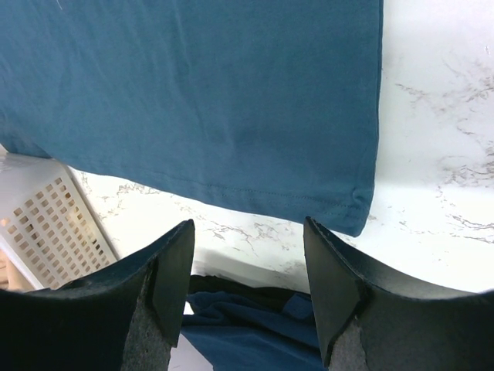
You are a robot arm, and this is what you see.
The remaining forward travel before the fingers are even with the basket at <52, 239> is 8.8 centimeters.
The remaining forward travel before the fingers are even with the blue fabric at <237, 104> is 8.7 centimeters.
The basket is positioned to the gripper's left.
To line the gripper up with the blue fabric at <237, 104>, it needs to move 0.7 centimeters to the left.
